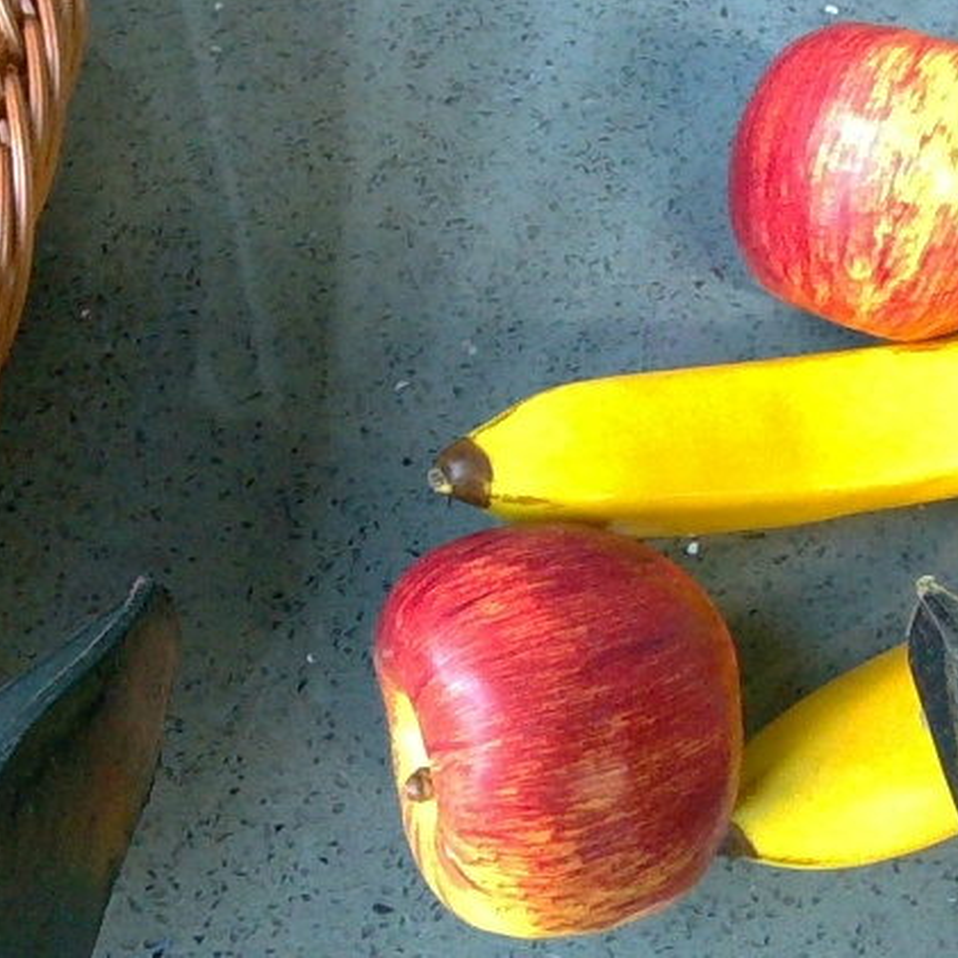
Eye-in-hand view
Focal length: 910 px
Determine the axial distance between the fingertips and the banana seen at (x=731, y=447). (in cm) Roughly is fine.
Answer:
9
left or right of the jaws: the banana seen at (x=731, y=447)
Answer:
right
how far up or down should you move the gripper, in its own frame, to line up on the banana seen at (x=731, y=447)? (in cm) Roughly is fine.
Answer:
down 3
